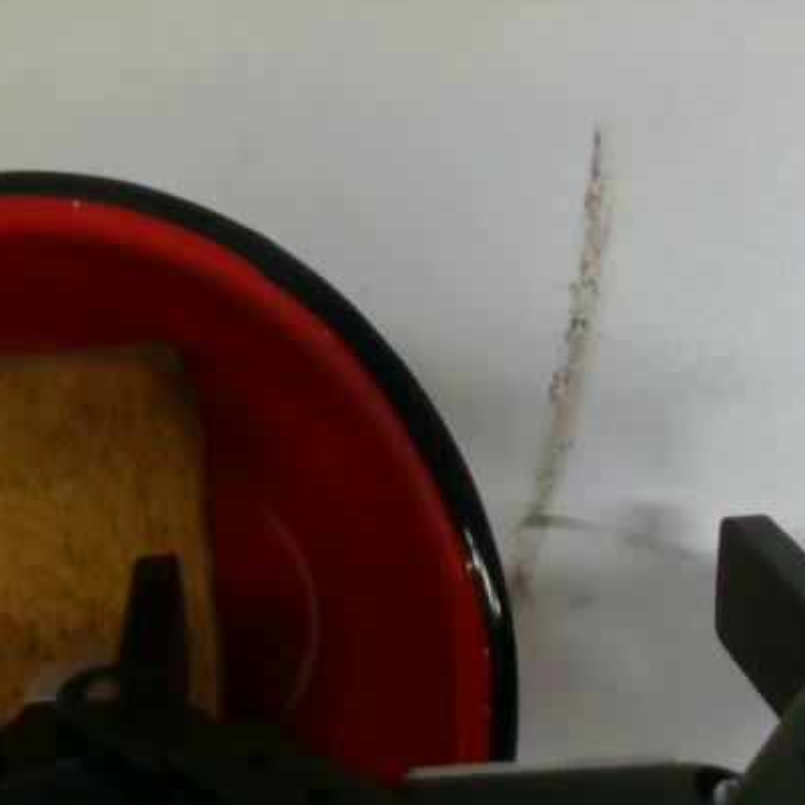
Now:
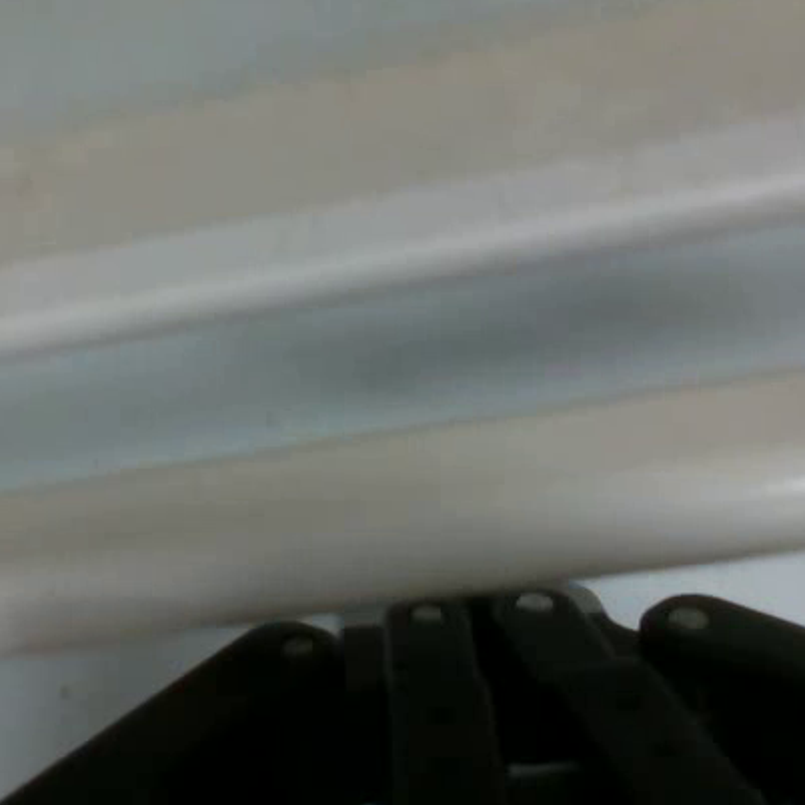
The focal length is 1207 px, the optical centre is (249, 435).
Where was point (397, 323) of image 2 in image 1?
out of view
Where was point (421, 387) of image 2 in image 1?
out of view
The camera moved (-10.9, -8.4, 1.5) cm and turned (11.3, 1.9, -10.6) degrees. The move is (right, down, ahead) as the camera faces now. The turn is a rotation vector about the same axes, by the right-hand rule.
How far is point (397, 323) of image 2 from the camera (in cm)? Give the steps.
In image 1: out of view, so can't triangulate
Depth ≈ 30.8 cm
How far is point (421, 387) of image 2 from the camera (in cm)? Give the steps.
In image 1: out of view, so can't triangulate
Depth ≈ 30.8 cm
